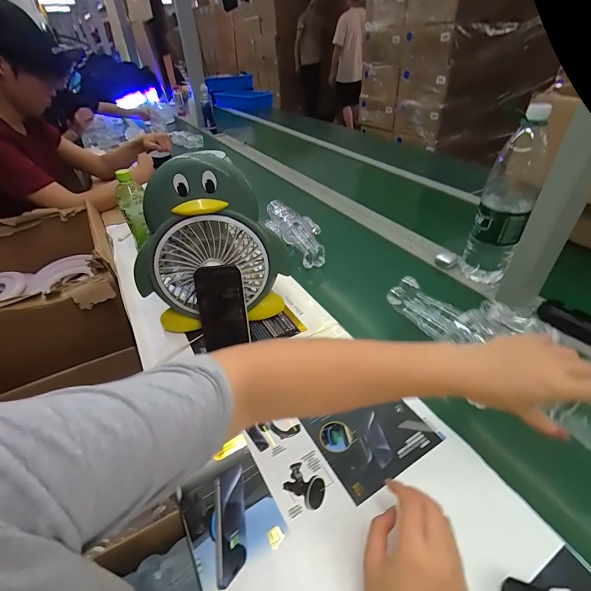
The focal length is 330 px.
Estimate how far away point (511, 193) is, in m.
0.59
